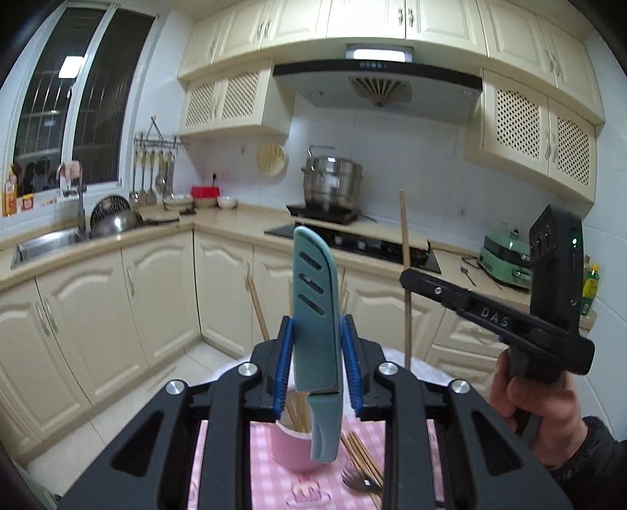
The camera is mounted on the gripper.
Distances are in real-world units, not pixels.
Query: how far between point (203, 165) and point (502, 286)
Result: It's about 2.109 m.
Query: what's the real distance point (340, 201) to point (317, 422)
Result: About 1.045 m.
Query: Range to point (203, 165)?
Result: Roughly 1.690 m from the viewpoint.
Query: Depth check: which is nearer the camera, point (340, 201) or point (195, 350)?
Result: Point (340, 201), I think.
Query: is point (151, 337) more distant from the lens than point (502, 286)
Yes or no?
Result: yes
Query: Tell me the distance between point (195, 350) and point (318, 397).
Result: It comes to 1.500 m.
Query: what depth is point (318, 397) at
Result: Estimated at 0.108 m.
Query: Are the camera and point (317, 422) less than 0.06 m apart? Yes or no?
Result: no
